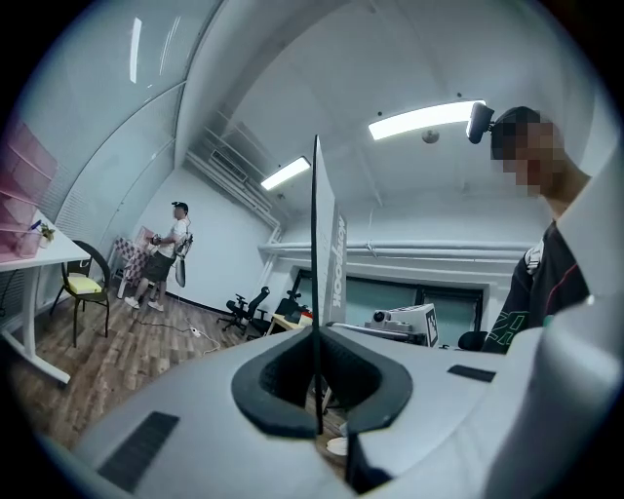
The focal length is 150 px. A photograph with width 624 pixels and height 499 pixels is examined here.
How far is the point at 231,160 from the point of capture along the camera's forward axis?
2413 mm

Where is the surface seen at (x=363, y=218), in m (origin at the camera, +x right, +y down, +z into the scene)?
(0.881, -0.612, 2.539)

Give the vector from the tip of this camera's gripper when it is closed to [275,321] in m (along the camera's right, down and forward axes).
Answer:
(-0.556, 0.917, 1.830)

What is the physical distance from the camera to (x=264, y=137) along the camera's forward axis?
7.144 ft

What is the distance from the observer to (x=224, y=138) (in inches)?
82.04

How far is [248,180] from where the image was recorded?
3.007m

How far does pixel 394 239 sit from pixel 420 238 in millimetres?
379

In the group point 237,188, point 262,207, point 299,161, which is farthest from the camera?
point 262,207

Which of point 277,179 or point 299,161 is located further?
point 277,179

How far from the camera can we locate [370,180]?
6.786 ft

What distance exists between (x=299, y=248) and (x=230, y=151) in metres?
2.549

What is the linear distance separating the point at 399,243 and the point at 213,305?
372.4 centimetres

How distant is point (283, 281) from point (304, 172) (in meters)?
2.336

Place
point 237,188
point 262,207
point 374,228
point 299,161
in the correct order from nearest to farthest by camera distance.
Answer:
point 299,161 < point 374,228 < point 237,188 < point 262,207

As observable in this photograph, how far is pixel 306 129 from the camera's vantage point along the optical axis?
6.149 ft

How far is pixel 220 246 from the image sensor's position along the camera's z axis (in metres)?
3.006

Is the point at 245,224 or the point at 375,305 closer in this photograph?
the point at 375,305

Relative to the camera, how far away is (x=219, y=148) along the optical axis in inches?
93.69

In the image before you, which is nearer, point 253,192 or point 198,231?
point 198,231

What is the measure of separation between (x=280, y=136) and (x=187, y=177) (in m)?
2.168

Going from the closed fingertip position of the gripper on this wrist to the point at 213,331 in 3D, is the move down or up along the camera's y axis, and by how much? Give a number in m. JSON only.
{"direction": "down", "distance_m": 1.247}

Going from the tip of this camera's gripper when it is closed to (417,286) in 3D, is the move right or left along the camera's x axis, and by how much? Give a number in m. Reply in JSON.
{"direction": "right", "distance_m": 1.504}

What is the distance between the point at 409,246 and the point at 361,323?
4.520 feet

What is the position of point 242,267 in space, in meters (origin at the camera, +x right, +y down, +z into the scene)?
(-1.747, 0.361, 3.363)

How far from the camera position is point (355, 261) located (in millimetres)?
2349

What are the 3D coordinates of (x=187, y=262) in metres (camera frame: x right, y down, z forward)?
(-2.596, 0.204, 2.477)

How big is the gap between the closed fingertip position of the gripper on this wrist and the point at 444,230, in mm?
2358
